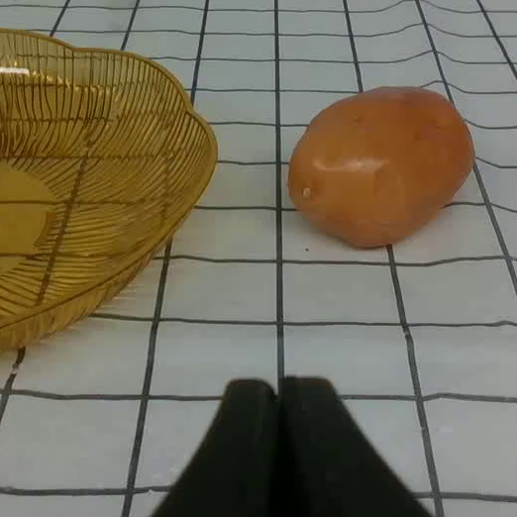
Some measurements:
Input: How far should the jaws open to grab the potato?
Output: 0.084 m
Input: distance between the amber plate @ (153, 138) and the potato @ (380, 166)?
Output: 0.122 m
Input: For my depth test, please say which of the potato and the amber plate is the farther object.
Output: the amber plate
